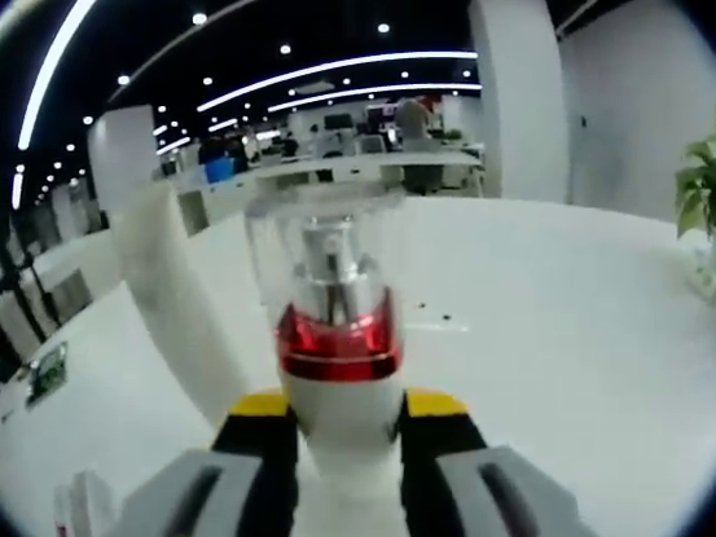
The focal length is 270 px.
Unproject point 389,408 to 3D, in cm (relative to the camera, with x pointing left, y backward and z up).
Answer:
(-1.0, -7.8, -4.5)

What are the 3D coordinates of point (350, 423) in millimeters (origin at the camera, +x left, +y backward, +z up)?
(2, -77, -50)

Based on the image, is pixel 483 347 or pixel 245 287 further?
pixel 245 287

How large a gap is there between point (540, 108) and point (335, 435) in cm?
260.8

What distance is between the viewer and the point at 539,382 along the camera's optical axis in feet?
0.59

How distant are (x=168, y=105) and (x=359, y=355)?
20.113ft

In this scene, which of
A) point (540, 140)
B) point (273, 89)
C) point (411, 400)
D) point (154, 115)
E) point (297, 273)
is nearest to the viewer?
point (297, 273)

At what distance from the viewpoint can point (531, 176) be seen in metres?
1.95

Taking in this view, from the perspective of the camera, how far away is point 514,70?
4.945 ft

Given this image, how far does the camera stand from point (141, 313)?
3.81 inches

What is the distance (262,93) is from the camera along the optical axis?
15.398 ft

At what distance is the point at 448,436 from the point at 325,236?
0.221 feet

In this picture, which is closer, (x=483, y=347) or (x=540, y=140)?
(x=483, y=347)

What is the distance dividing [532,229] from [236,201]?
2560 mm

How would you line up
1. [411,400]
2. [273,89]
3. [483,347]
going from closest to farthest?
[411,400] < [483,347] < [273,89]

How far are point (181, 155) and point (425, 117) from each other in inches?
172.67

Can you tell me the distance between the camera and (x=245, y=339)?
27.7 cm

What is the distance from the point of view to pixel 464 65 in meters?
3.92

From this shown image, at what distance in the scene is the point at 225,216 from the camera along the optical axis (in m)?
2.54

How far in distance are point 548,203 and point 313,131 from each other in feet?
17.10

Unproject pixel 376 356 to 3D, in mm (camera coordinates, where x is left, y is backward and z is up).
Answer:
(-5, -71, -24)

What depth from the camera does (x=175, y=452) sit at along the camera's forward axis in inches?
5.66

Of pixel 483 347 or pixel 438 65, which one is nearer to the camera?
pixel 483 347
